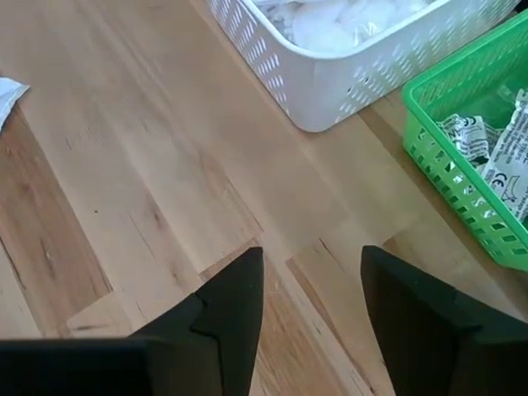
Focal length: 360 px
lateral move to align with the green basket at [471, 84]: Right 9 centimeters.
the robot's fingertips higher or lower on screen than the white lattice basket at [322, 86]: Lower.
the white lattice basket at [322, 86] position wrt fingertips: Right 1 centimeter, up 5 centimeters and forward 7 centimeters.
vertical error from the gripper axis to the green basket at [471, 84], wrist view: Up 5 centimeters.
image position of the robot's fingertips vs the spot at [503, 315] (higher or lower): Higher.
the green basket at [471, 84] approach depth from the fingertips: 11 centimeters.
